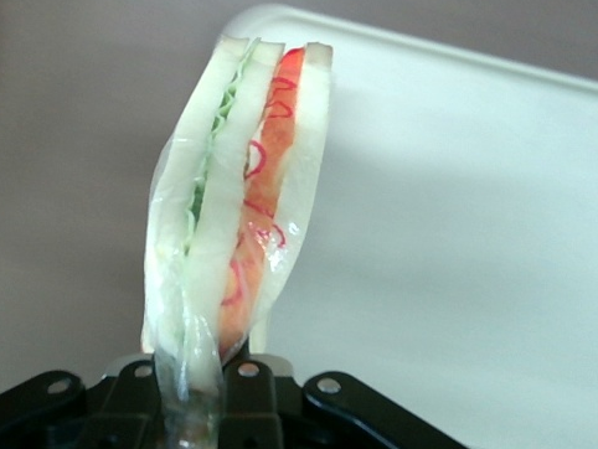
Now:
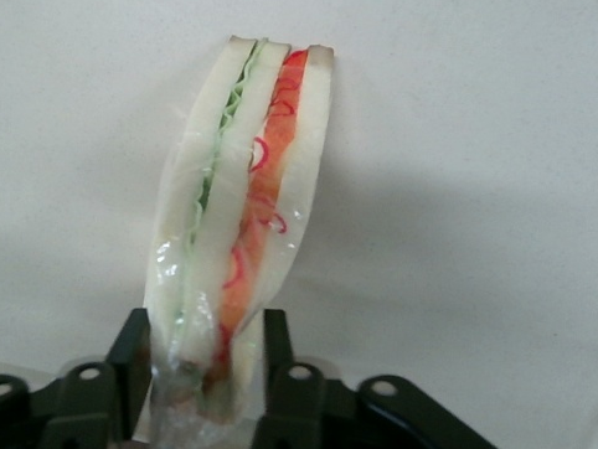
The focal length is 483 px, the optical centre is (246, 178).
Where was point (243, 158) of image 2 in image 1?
moved
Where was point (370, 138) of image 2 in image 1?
[546, 232]
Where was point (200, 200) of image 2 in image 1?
moved
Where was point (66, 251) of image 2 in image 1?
[302, 309]
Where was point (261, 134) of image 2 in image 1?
moved
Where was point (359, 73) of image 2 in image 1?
[542, 186]
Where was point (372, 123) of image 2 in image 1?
[549, 222]
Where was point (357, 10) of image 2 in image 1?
[545, 141]
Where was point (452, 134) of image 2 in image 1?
out of view
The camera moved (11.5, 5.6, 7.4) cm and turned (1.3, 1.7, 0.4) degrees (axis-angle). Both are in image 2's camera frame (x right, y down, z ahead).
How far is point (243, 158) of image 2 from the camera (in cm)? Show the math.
Match in image 1: it moved, so can't triangulate
Estimated depth ≈ 15.1 cm
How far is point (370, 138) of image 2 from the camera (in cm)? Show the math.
Match in image 1: (546, 232)
Lens distortion: small
Without the rotation = (546, 232) rotated by (-1.3, -1.7, -0.4) degrees = (528, 240)
Disparity in x = 528 − 370 = 158 px
Pixels from centre = 528 − 246 = 282 px
Depth = (focal length × move right − pixels from centre × move ahead) ÷ disparity = (483 × 11.5 − 282 × 7.4) ÷ 158 = (5554.5 − 2086.8) ÷ 158 = 3467.7 ÷ 158 = 21.9 cm
